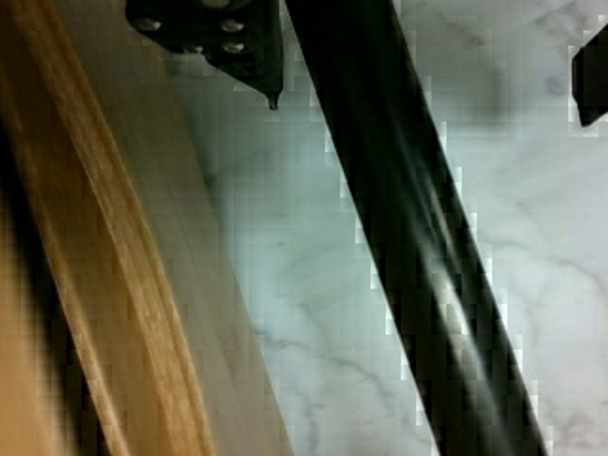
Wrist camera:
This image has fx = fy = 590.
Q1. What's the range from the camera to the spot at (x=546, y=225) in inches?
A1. 8.2

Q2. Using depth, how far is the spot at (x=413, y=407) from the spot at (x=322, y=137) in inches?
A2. 4.0

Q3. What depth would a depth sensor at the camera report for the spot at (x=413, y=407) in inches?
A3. 8.3

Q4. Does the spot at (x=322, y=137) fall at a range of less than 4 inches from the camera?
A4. no

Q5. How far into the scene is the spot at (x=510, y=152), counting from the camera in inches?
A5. 8.2

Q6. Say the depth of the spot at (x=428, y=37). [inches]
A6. 8.3

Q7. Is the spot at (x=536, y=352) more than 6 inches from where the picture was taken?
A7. yes

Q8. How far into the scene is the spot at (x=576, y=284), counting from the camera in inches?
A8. 8.2

